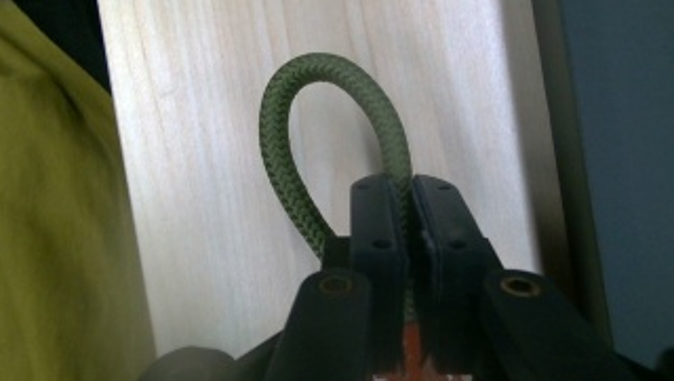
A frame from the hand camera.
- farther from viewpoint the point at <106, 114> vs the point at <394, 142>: the point at <106, 114>
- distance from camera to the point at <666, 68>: 4.6 inches
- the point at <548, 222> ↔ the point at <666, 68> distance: 2.0 inches
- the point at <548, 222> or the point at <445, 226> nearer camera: the point at <445, 226>
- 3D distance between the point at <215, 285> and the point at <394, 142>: 3.2 inches
